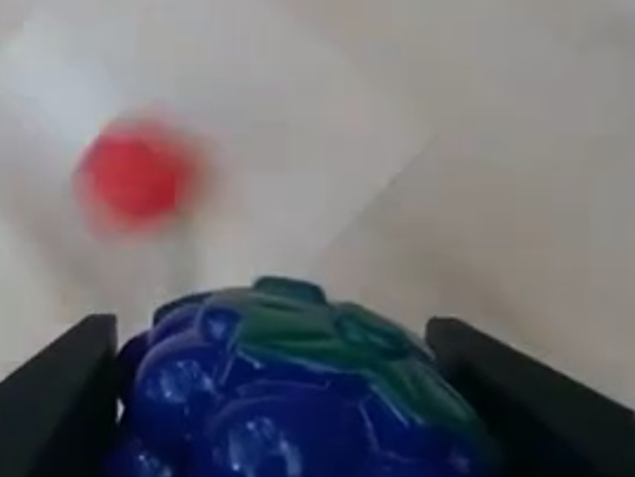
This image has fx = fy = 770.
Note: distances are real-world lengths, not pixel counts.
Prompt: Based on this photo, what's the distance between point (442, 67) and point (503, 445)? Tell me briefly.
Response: ~4.4 in

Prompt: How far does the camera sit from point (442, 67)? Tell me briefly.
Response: About 7.0 in from the camera.

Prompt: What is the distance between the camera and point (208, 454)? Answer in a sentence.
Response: It's about 2.9 in away.

